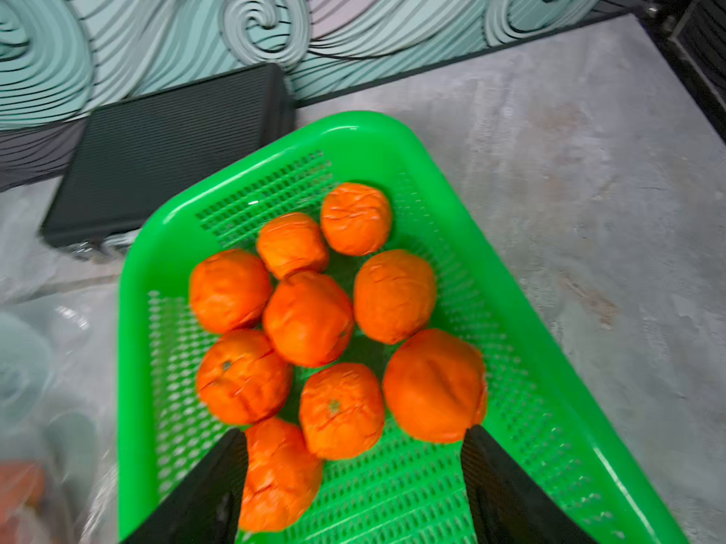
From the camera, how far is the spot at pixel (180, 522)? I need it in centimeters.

6.0 cm.

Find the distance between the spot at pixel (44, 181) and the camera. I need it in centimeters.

47.6 cm.

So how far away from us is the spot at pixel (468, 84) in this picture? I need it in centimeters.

38.3 cm.

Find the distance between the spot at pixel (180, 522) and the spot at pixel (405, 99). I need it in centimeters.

43.1 cm.

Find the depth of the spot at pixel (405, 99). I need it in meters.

0.395 m.

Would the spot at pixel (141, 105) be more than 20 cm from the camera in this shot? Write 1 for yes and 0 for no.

1

